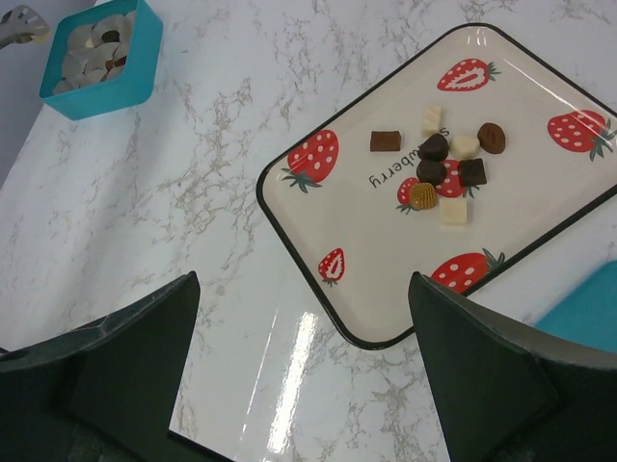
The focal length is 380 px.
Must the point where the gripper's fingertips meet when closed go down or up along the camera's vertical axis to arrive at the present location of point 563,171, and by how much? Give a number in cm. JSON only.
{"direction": "up", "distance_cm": 8.2}

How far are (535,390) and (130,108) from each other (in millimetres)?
694

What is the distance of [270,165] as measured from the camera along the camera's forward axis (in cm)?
48.1

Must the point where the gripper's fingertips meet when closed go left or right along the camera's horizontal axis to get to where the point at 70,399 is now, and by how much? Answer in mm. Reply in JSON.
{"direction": "left", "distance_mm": 43}

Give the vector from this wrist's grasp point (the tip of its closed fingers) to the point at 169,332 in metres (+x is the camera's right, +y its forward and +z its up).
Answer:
(-0.042, -0.030, -0.011)

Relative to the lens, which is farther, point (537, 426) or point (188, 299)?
point (188, 299)

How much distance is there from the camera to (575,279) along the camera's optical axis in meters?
0.35

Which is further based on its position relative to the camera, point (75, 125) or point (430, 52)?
point (75, 125)

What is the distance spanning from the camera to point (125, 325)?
0.09m

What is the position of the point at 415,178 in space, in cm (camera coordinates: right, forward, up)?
(12.5, 43.0, 6.1)

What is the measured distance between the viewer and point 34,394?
0.06 m

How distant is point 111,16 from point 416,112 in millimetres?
587

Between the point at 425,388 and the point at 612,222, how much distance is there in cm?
24.0

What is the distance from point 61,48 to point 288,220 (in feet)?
1.88

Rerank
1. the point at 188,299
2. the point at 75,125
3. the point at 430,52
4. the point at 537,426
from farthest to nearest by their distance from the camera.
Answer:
the point at 75,125 > the point at 430,52 > the point at 188,299 > the point at 537,426

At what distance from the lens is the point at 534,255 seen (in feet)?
1.21

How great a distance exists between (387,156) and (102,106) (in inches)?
19.22

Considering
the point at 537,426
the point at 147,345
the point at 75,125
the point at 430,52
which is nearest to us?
the point at 537,426

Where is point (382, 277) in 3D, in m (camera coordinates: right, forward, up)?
(0.081, 0.407, -0.049)

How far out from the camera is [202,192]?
1.717 feet

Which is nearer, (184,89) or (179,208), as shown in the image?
(179,208)

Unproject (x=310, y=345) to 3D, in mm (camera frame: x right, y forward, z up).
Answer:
(4, 411, -124)

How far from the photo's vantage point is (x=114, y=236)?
55.0cm

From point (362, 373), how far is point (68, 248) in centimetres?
47.5

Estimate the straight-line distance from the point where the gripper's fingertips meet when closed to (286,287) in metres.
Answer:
0.30

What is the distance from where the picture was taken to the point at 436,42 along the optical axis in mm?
462

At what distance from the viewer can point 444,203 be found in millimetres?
396
